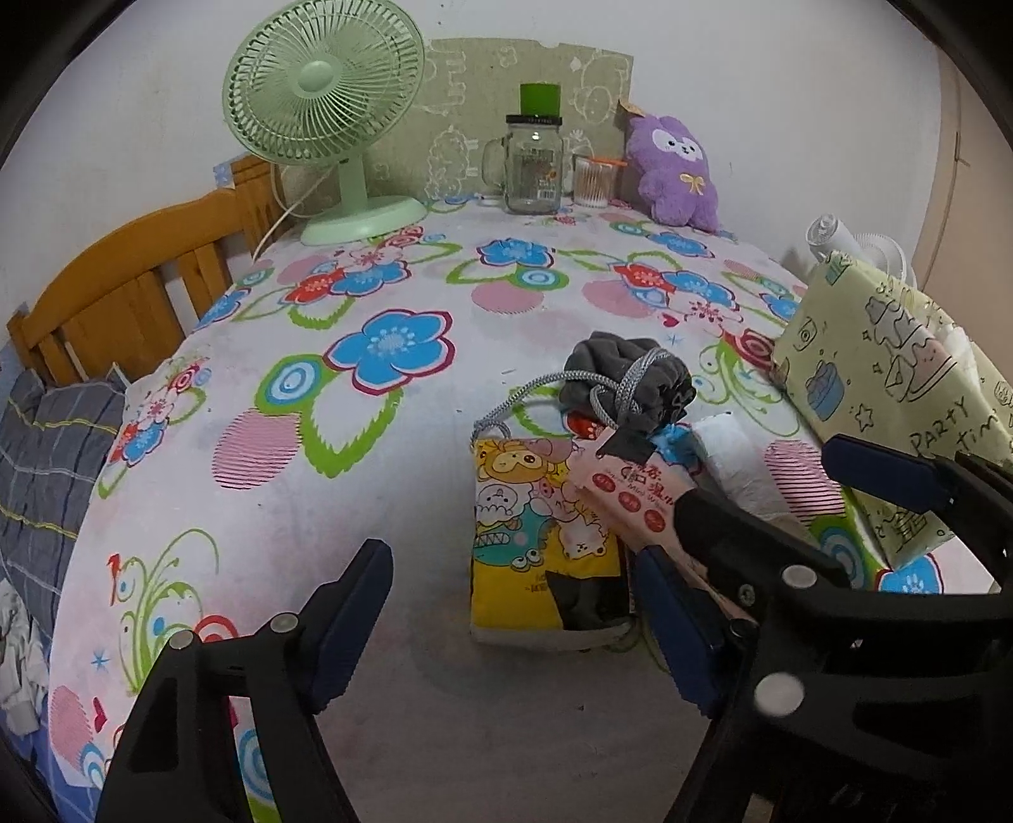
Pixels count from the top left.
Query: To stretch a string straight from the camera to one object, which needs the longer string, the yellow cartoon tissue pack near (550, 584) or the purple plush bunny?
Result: the purple plush bunny
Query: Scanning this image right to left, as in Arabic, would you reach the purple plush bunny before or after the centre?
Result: before
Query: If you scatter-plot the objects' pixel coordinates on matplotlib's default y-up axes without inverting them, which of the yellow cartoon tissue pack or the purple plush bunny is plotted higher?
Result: the yellow cartoon tissue pack
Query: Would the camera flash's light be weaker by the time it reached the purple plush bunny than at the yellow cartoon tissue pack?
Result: yes
